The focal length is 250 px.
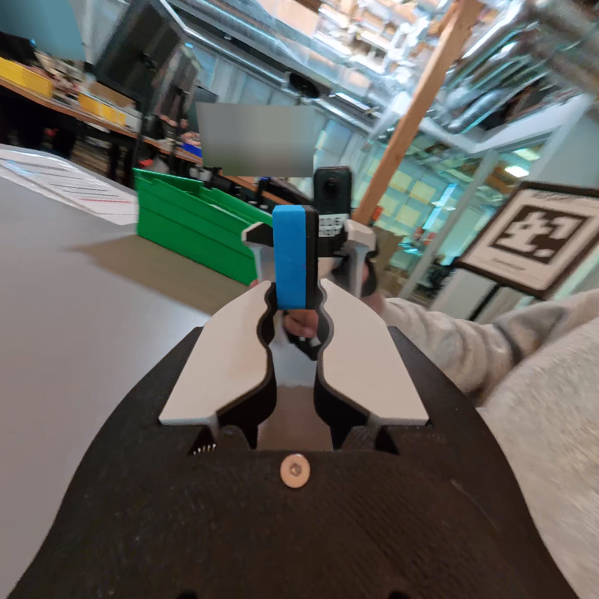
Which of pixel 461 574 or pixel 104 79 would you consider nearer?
pixel 461 574

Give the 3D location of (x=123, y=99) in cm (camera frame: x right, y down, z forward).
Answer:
(-147.4, -166.9, 209.9)

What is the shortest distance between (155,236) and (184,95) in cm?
117.1

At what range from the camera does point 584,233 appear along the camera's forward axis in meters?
0.609

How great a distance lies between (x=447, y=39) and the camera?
2198 mm

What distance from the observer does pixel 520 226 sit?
703 mm

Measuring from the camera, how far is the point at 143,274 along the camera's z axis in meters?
0.330

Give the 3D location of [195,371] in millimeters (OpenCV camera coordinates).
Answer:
(-31, 22, 76)

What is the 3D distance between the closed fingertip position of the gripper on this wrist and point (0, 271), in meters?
0.289

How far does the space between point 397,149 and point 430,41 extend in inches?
64.44

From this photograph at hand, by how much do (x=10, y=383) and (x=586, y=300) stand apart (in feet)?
1.717

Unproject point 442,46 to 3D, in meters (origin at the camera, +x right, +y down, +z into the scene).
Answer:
(1.265, -2.234, 2.218)

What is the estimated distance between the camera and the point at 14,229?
29.5 cm

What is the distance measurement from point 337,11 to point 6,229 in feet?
17.104

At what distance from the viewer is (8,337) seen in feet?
0.597

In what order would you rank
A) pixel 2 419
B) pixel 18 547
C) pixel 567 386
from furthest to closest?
pixel 567 386 → pixel 2 419 → pixel 18 547

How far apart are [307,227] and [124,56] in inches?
46.60

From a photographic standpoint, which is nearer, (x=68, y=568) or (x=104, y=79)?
(x=68, y=568)

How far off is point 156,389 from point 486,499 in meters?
0.081

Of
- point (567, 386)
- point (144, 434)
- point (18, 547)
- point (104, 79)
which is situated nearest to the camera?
point (144, 434)

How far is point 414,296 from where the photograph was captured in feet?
15.213

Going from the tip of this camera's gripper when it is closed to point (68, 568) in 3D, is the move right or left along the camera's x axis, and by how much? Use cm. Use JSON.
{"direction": "left", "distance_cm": 3.4}

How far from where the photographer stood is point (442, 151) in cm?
482.9

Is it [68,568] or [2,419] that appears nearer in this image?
[68,568]

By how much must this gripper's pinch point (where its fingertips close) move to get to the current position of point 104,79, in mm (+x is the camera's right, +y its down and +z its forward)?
(-648, -721, 691)

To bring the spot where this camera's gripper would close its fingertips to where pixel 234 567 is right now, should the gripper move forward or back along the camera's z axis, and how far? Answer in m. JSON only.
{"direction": "back", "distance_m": 0.105}

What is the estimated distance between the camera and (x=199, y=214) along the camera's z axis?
391mm
